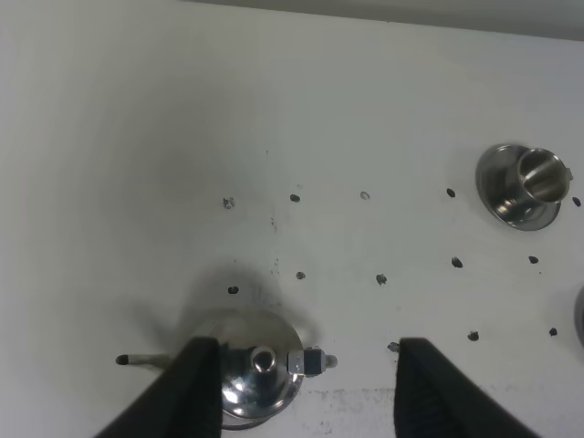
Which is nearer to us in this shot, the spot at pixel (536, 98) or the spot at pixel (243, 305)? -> the spot at pixel (243, 305)
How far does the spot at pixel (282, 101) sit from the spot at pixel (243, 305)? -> 20.8 cm
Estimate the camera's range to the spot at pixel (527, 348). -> 51.2 cm
